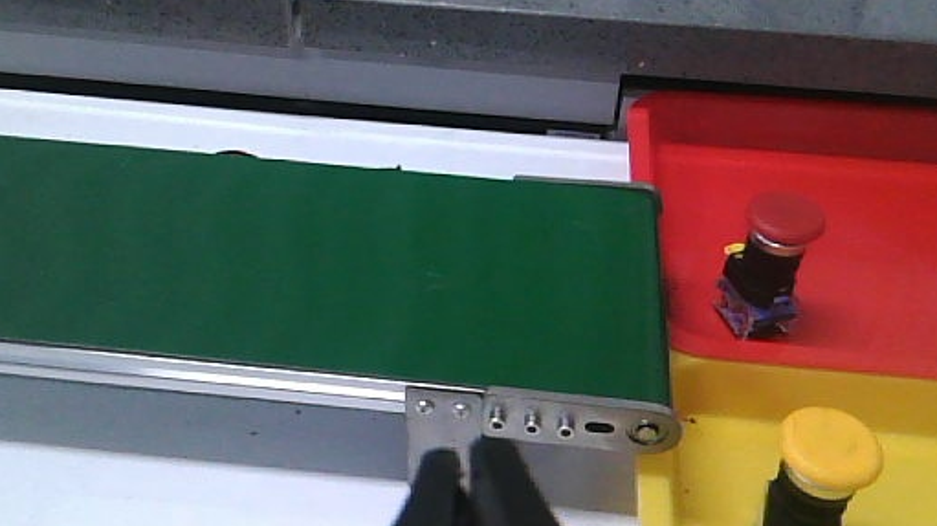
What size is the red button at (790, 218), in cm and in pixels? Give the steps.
Physical size ≈ 3.6 cm
Endpoints: (746, 215), (823, 221)
Size in pixels = √((823 − 746)² + (221 − 215)²) = 77 px
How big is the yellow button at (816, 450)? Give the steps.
Physical size ≈ 3.5 cm
Endpoints: (782, 450), (881, 450)
Size in pixels = 881 − 782 = 99 px
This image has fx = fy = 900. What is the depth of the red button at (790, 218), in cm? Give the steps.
Distance from the camera = focal length × physical size ÷ size in pixels = 900 × 3.6 ÷ 77 = 42.1 cm
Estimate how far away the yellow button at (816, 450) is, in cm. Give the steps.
Distance from the camera = focal length × physical size ÷ size in pixels = 900 × 3.5 ÷ 99 = 31.8 cm
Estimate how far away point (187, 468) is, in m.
0.426
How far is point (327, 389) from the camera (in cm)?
38.1
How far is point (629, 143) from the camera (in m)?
0.584
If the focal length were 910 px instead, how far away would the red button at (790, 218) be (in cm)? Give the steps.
Distance from the camera = focal length × physical size ÷ size in pixels = 910 × 3.6 ÷ 77 = 42.5 cm
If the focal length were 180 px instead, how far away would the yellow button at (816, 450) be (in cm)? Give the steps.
Distance from the camera = focal length × physical size ÷ size in pixels = 180 × 3.5 ÷ 99 = 6.4 cm
